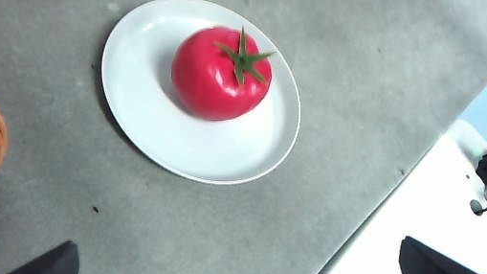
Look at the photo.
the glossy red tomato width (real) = 3.3 inches
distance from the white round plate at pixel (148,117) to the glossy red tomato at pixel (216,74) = 2.8 inches
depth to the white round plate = 14.4 inches
